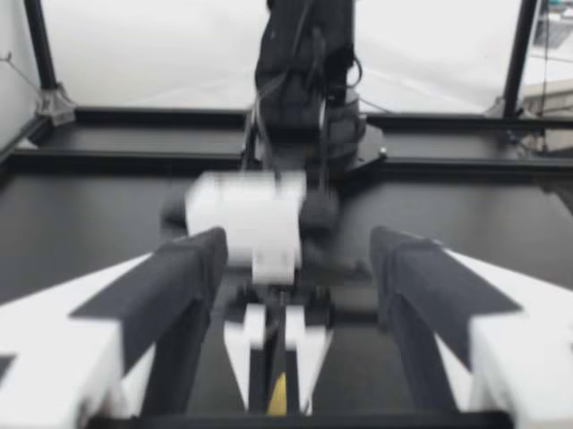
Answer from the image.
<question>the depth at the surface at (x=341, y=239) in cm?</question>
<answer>61.6 centimetres</answer>
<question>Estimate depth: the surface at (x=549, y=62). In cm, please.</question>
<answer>111.1 centimetres</answer>
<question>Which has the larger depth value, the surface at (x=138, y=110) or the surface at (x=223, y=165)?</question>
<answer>The surface at (x=138, y=110)</answer>
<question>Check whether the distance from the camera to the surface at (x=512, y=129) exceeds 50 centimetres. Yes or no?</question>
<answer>Yes</answer>
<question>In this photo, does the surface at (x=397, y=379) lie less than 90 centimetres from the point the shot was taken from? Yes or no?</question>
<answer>Yes</answer>
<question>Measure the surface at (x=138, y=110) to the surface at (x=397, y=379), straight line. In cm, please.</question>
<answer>61.3 centimetres</answer>
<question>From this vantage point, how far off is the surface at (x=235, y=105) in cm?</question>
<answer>99.0 centimetres</answer>
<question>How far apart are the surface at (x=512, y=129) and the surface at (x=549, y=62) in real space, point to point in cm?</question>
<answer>33.4 centimetres</answer>
